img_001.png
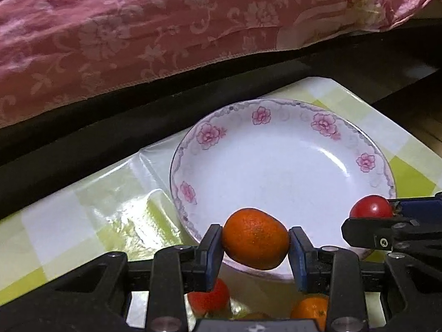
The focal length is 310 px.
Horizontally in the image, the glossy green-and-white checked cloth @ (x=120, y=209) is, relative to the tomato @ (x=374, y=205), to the left.
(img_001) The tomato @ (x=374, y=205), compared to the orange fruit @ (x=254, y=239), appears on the right side in the image.
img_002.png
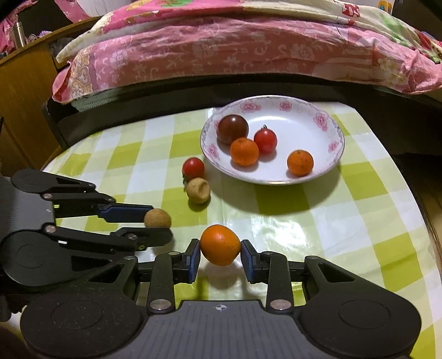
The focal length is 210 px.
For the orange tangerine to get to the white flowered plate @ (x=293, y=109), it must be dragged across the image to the right.
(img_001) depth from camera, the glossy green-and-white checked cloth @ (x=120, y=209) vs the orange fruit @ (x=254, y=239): farther
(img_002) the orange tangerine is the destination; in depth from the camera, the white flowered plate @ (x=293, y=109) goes closer
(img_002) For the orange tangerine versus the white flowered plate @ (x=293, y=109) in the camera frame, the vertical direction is down.
